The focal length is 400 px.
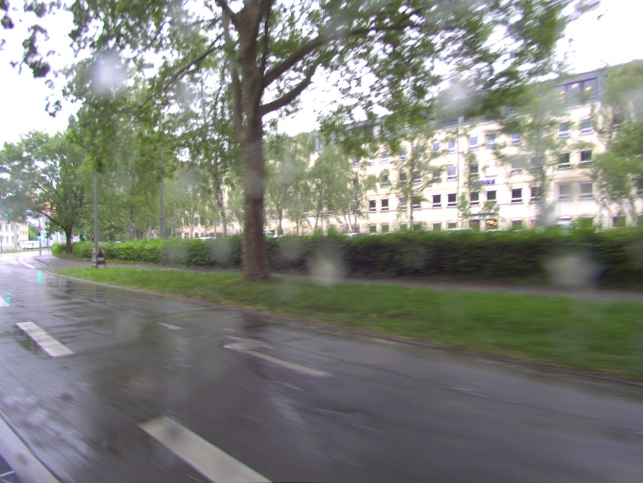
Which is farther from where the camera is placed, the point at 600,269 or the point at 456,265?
the point at 456,265

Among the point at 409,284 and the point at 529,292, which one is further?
the point at 409,284

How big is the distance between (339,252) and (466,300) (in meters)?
7.26

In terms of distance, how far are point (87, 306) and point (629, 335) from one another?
11.3m

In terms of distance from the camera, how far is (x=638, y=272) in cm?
1096

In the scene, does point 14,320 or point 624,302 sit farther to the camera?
point 624,302

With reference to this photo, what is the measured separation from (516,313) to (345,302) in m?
3.65

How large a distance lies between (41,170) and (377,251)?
109 ft

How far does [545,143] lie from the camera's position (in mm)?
25045

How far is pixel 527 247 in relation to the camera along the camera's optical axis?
11977mm

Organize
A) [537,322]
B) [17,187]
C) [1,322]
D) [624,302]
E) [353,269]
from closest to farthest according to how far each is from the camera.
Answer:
[537,322], [1,322], [624,302], [353,269], [17,187]

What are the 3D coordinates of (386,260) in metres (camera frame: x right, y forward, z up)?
(2.34, 14.83, -0.68)

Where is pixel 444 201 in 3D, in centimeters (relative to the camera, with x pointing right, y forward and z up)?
(1704, 5731, 540)

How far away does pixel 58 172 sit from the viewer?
128 ft

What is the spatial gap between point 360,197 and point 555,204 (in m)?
23.0

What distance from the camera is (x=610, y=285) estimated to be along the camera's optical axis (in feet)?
36.2

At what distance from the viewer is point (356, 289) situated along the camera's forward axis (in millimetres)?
11414

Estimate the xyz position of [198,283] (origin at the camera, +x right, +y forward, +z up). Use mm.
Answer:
(-4242, 13496, -1390)

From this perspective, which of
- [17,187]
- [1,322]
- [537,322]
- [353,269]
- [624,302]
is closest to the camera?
[537,322]

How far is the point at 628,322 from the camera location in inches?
272

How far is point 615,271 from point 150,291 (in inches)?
532

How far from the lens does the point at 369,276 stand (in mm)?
15145

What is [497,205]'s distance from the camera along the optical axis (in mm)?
53635
